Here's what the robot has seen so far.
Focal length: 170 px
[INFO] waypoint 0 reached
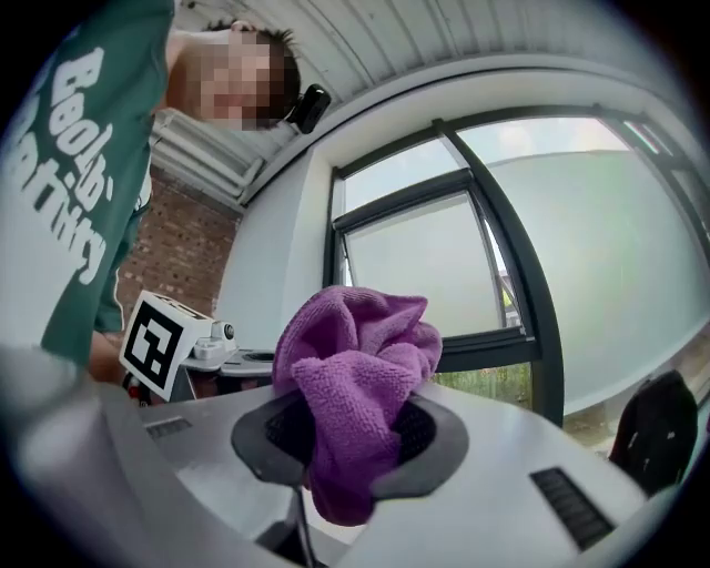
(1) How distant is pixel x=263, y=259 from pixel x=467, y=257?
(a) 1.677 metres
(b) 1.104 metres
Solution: (b)
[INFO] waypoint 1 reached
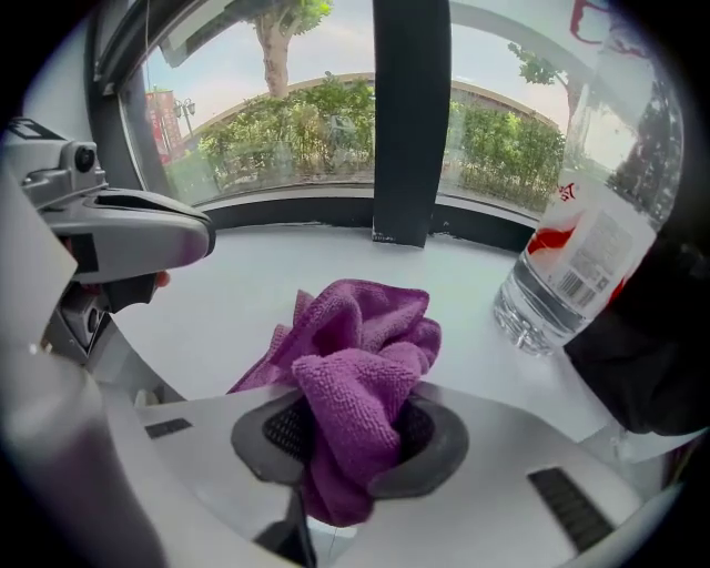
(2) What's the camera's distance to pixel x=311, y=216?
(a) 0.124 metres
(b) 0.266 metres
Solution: (b)
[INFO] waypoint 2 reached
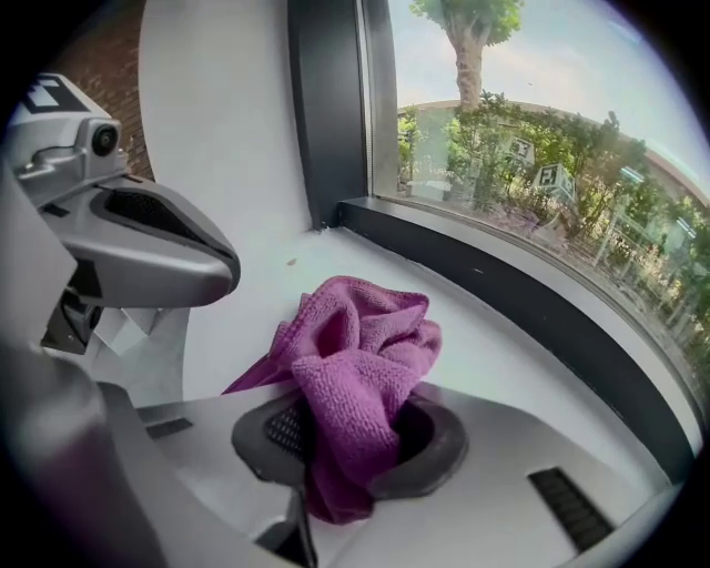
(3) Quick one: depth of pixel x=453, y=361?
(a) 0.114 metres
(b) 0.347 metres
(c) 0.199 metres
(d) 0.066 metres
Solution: (a)
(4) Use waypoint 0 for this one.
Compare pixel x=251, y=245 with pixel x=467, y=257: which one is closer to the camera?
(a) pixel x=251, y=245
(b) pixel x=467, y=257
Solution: (b)
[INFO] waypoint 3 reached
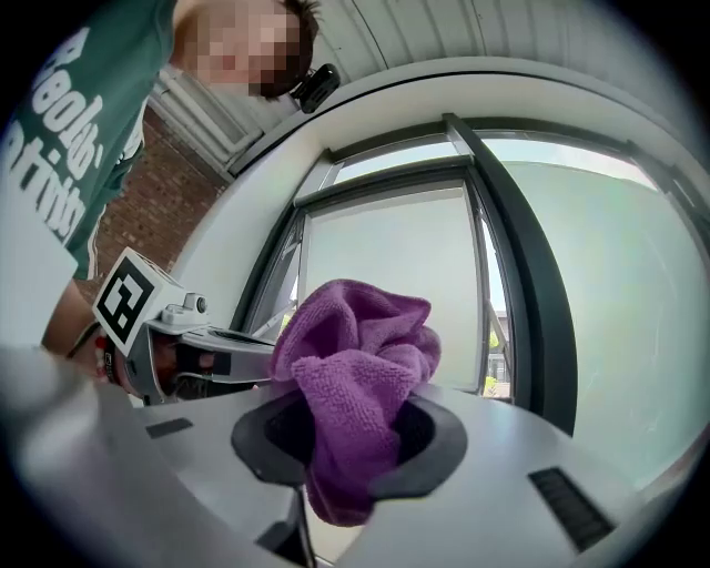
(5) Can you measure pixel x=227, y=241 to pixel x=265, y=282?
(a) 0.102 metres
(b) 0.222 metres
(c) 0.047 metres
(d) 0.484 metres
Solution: (b)
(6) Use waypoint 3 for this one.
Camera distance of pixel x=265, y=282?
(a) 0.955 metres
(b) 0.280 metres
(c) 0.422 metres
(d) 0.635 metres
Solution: (d)
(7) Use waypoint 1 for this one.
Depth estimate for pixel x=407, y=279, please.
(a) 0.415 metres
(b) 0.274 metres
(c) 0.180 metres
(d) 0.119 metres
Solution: (c)
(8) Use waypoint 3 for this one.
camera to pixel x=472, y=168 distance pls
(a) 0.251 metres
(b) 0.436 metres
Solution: (b)
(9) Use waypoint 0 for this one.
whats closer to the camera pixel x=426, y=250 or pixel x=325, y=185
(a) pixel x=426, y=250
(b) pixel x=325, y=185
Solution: (a)
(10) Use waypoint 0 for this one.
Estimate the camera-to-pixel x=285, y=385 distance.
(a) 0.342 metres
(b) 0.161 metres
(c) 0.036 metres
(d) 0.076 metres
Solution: (d)
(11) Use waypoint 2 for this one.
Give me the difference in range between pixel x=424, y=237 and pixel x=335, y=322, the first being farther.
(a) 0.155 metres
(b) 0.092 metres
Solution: (b)
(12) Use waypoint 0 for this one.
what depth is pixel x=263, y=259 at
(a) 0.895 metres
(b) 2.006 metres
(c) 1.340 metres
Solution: (a)
